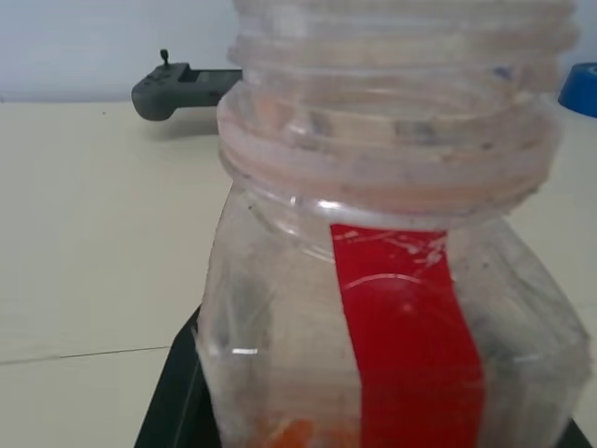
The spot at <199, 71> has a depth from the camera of 0.412m.
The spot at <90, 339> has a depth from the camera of 0.193m.
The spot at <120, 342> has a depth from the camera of 0.192m.
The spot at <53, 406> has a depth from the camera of 0.165m.
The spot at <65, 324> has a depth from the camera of 0.201m.
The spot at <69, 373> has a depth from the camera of 0.178m.
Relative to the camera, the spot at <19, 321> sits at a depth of 0.203m.
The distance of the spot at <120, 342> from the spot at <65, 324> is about 0.037m.
